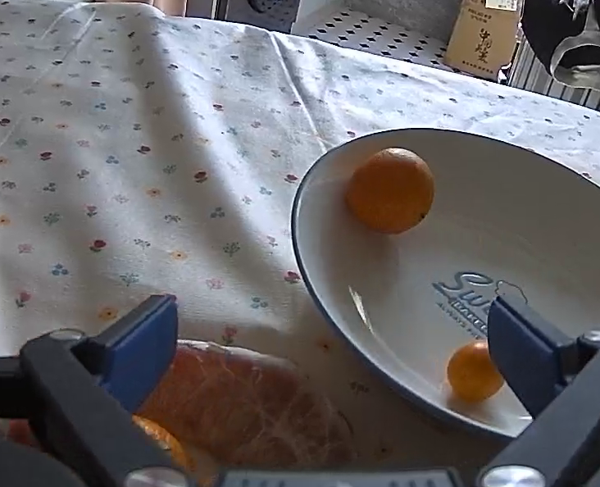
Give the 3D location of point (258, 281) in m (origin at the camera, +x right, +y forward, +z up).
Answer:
(-0.018, 0.270, -0.017)

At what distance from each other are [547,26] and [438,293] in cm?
103.8

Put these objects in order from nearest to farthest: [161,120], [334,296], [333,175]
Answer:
[334,296], [333,175], [161,120]

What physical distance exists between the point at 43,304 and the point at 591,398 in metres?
0.220

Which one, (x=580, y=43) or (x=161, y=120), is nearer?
(x=161, y=120)

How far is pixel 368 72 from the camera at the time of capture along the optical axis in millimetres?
476

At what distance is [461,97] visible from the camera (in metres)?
0.480

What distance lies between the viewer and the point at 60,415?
3.11 inches

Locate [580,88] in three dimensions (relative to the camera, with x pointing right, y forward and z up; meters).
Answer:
(0.597, 1.169, 0.317)

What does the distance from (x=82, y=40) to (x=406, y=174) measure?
0.939 feet

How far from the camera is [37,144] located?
317mm

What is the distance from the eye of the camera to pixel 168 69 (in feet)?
1.287

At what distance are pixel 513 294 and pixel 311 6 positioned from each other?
2232 mm

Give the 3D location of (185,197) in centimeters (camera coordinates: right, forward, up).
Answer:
(-5.8, 30.7, 2.2)

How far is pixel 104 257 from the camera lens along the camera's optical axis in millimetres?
262

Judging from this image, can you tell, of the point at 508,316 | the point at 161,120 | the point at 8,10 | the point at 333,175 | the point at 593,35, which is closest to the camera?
the point at 508,316

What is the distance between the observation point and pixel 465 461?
8.65 inches

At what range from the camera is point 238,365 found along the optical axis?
0.710ft

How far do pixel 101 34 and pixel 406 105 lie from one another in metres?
0.244

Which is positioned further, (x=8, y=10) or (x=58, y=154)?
(x=8, y=10)

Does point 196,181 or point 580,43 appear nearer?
point 196,181

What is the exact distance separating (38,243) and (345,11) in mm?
2676

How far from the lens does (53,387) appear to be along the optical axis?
0.084 m
